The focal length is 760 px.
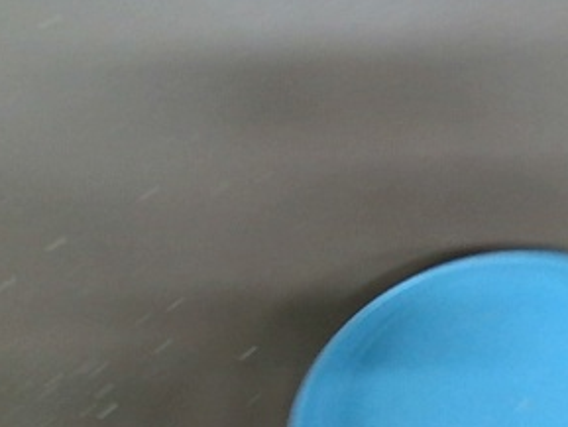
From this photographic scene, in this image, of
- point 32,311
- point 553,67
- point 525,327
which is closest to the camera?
point 553,67

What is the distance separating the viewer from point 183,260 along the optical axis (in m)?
0.35

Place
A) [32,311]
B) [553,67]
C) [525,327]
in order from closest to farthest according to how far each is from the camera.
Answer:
[553,67], [525,327], [32,311]

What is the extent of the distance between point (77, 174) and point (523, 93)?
0.627 feet

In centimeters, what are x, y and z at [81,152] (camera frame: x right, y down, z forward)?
(-8.4, -2.4, 33.8)

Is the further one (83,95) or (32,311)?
(32,311)

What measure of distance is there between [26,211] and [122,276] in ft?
0.16

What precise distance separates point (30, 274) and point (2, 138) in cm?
6.0

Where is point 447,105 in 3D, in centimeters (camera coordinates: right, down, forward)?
(6.8, -4.4, 32.0)

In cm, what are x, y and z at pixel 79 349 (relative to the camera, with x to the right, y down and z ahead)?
(-9.5, 6.4, 36.3)

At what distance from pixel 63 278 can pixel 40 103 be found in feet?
0.25

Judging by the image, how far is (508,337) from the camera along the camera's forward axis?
0.34 metres

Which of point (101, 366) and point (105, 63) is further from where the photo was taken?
point (101, 366)

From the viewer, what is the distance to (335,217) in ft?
1.10

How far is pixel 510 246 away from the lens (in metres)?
0.33

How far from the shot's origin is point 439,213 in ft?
1.09

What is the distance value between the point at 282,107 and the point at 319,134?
19 millimetres

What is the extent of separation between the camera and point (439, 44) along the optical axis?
1.031ft

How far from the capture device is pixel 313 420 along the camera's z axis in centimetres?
34.5

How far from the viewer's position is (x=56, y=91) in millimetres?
332

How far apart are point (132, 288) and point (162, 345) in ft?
0.10

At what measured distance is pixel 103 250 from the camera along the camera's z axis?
1.145ft
